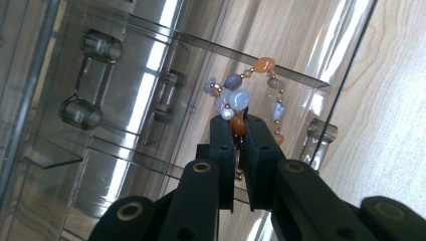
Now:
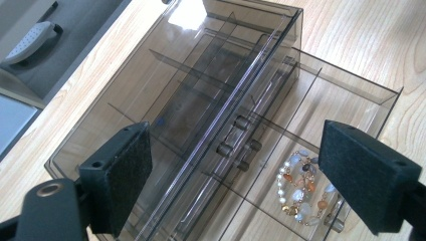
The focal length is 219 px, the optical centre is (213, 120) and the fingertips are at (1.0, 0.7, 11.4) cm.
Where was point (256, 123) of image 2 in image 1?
[172, 42]
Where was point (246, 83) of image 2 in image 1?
out of view
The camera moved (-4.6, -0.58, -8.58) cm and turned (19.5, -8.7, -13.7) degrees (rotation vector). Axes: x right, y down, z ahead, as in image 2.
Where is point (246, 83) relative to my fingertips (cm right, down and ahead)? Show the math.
Same point in image 1: out of view, so can't triangulate
Depth by eye: about 16.5 cm
Right of the camera = (x - centre x) * depth / focal length = (246 - 213) * 16.5 / 219 = 2.5 cm
Down from the camera = (y - centre y) * depth / focal length = (83 - 120) * 16.5 / 219 = -2.8 cm
From the fingertips = (right, down, depth) - fingertips = (2.5, -2.8, 16.5) - (1.0, 0.7, 11.4) = (1.5, -3.5, 5.1) cm
Would the fingertips close on that exact spot? no
